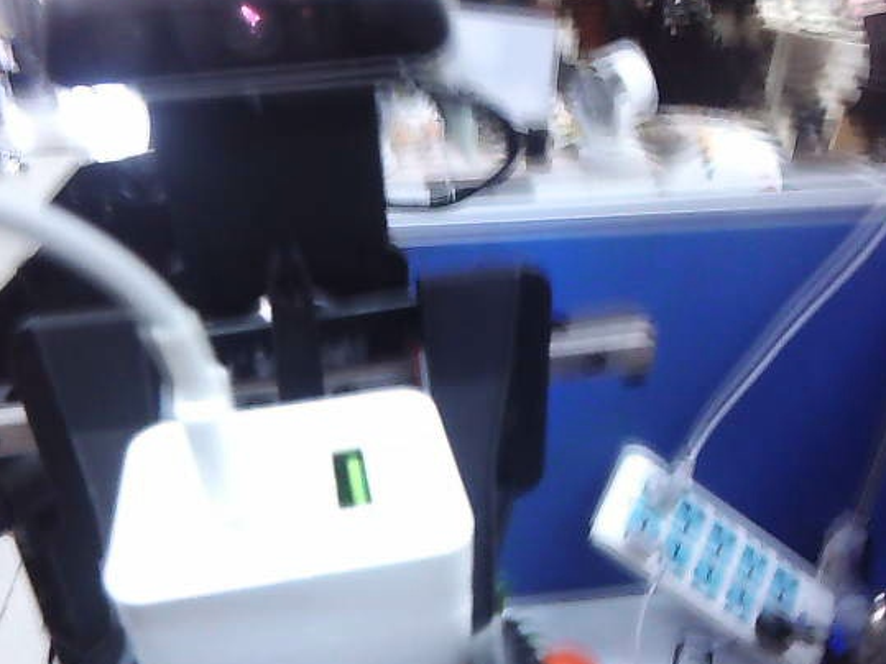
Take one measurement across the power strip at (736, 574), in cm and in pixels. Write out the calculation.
Actual size ≈ 26.9 cm
Opposite edges: (607, 488), (826, 634)
Size in pixels = √((826 − 607)² + (634 − 488)²) = 263 px
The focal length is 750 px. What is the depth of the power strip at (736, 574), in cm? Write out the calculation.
Distance = focal length × actual size ÷ size in pixels = 750 × 26.9 ÷ 263 = 76.7 cm
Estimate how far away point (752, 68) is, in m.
3.296
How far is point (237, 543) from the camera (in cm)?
8.6
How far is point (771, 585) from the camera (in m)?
0.740
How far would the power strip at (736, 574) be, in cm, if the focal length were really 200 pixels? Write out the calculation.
Distance = focal length × actual size ÷ size in pixels = 200 × 26.9 ÷ 263 = 20.5 cm
